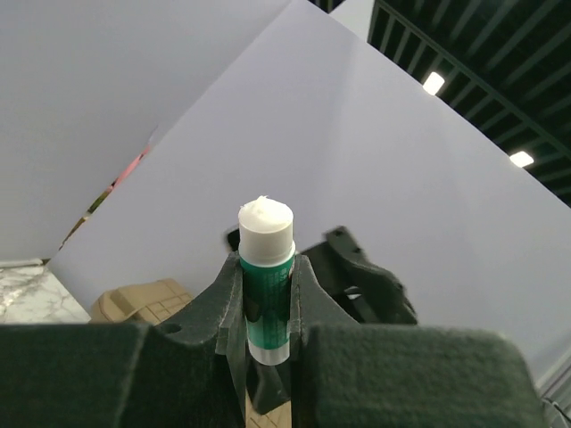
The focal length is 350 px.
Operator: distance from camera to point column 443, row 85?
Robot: around 2749 mm
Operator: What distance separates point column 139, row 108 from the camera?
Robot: around 780 mm
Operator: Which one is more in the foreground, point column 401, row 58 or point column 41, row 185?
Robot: point column 41, row 185
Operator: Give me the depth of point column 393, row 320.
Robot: around 206 mm
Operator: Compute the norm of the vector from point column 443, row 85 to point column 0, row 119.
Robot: around 2913 mm
